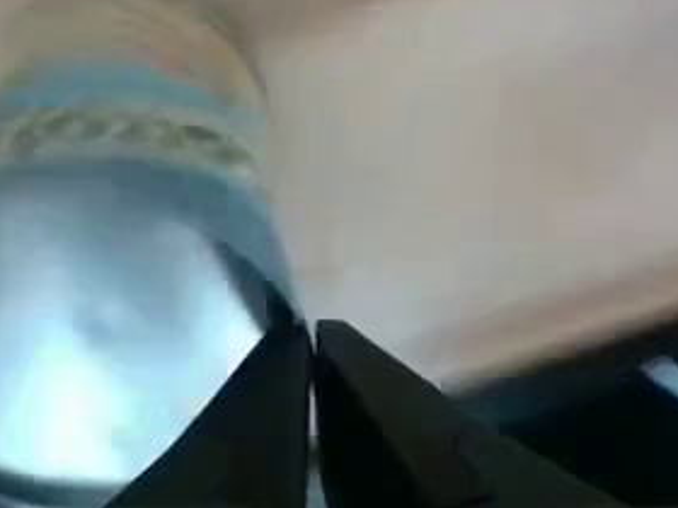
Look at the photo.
Question: i need the depth for the can at 47,361
Answer: 11.9 cm

Question: Which is closest to the camera between pixel 221,458 and pixel 671,8?
Answer: pixel 221,458

Question: how far between pixel 32,315 and the can at 47,361
Answer: 0.8 cm

Question: hey which is further back, pixel 654,93 or pixel 529,463
Answer: pixel 654,93

